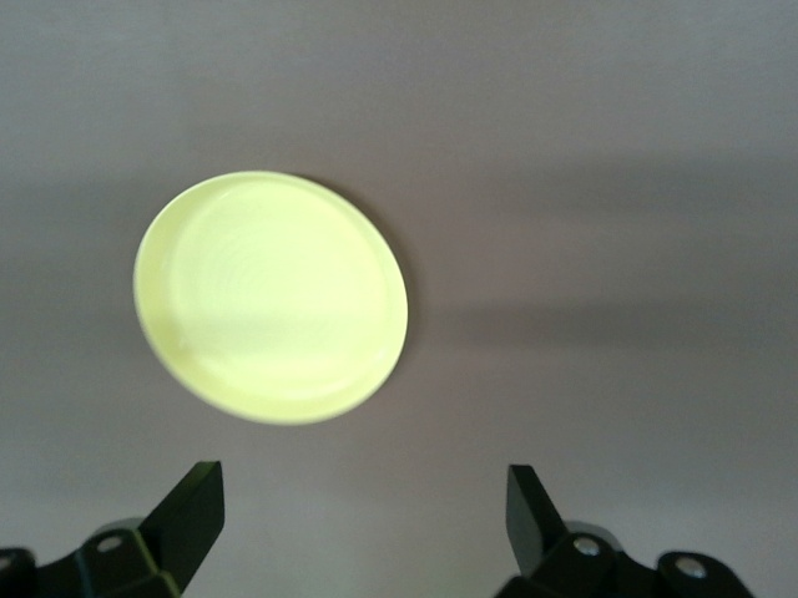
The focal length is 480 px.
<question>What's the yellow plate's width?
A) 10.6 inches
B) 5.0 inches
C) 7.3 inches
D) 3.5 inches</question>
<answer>C</answer>
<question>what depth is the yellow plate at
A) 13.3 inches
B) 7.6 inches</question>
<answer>A</answer>
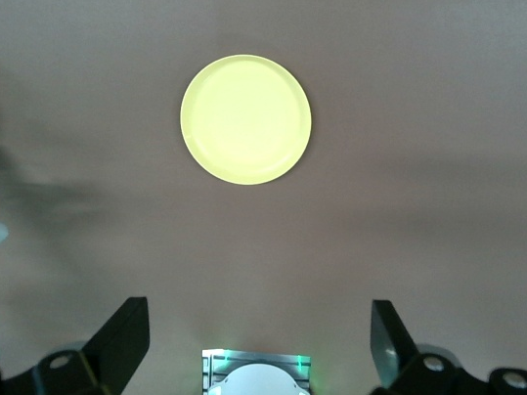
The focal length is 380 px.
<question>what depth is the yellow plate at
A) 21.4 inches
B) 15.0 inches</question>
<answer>A</answer>
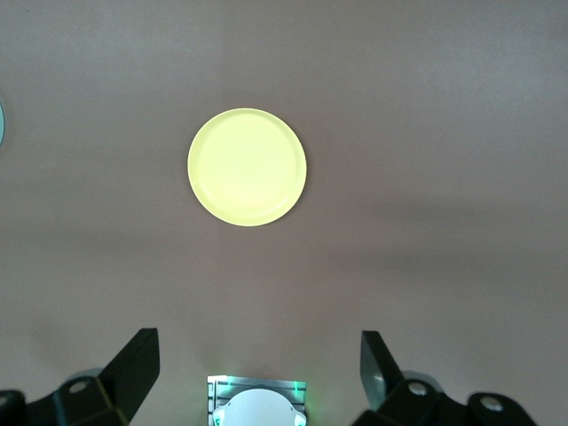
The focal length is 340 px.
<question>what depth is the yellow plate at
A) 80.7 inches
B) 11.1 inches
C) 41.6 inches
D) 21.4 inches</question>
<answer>D</answer>
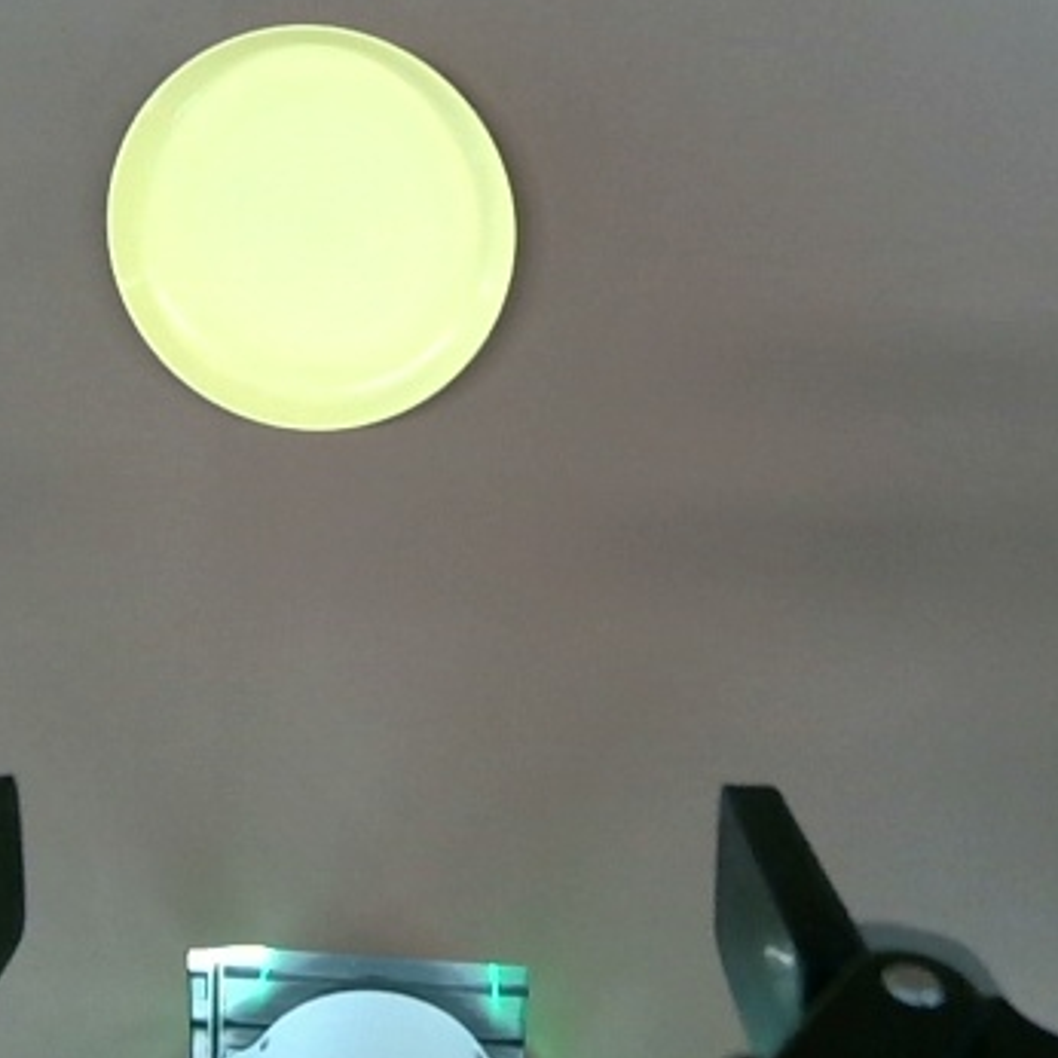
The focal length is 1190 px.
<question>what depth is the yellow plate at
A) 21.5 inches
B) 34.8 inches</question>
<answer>A</answer>
